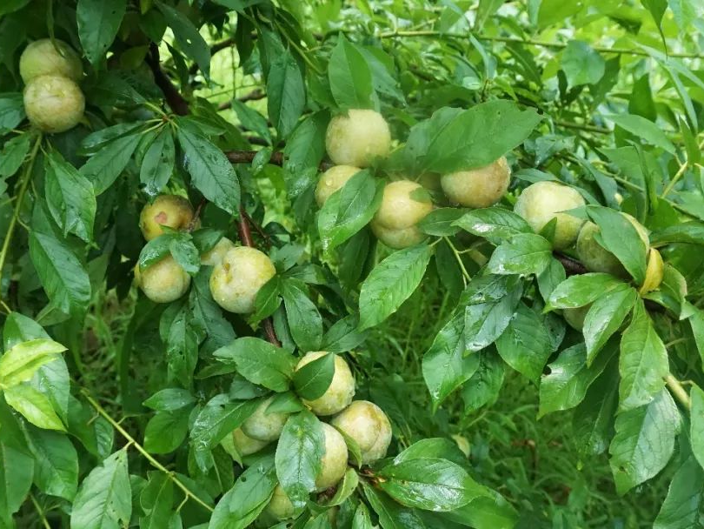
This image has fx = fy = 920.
### depth from camera for the green leaf at pixel (469, 137)
[1] 123 cm [2] 59 cm
2

### I want the one farther from the camera, the cluster of plums at pixel (335, 431) or the brown branch at pixel (249, 242).
[1] the brown branch [2] the cluster of plums
1

### From this vantage point, how far off is the serrated leaf at pixel (392, 284)?
[1] 83 cm [2] 58 cm [3] 119 cm
2

### Check whether the point at (0, 117) lies at a greater depth than the unripe plum at pixel (600, 253).
[1] Yes [2] No
1

### Tell which is farther away: the point at (625, 434) or the point at (63, 190).
[1] the point at (625, 434) [2] the point at (63, 190)
2

### What distance is the point at (391, 192) from the camera at?
[1] 28 cm [2] 61 cm
2

